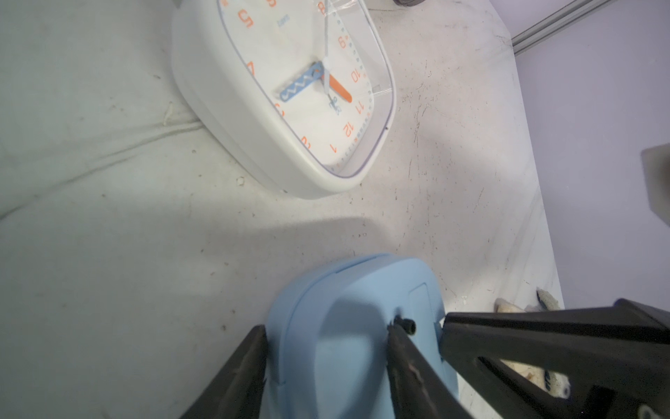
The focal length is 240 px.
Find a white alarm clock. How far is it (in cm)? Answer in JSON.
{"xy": [259, 53], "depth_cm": 8.6}
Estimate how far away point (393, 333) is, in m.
0.090
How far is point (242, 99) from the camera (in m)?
0.073
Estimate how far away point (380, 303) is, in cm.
9.8
